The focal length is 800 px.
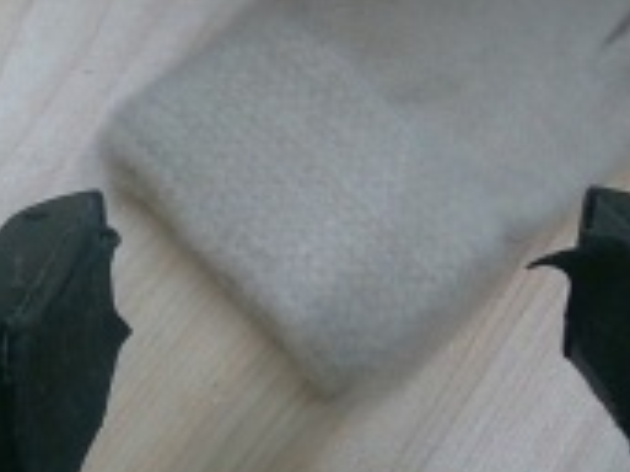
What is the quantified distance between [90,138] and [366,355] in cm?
7.7

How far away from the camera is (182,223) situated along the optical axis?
17.0 cm

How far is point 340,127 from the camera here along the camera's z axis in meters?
0.186

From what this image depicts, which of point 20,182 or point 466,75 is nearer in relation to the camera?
point 20,182

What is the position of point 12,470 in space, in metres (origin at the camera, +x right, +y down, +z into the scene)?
(-0.028, 0.022, 0.073)

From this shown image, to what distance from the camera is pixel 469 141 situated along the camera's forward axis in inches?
7.54

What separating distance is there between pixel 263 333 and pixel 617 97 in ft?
0.353

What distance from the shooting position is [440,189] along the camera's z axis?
18.4 centimetres

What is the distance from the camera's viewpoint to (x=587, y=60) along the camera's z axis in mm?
205

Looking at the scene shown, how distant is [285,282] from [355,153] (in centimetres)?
3.7

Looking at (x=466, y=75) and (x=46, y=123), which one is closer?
(x=46, y=123)

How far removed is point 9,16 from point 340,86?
3.10 inches

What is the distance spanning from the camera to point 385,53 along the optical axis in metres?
0.196

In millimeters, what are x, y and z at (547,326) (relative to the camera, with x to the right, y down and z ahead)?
(51, 20, 178)

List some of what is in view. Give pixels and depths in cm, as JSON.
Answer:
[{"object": "limp knit glove", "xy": [432, 134], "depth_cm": 19.1}]

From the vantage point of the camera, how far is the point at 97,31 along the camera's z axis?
0.187 metres

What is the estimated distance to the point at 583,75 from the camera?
0.203m
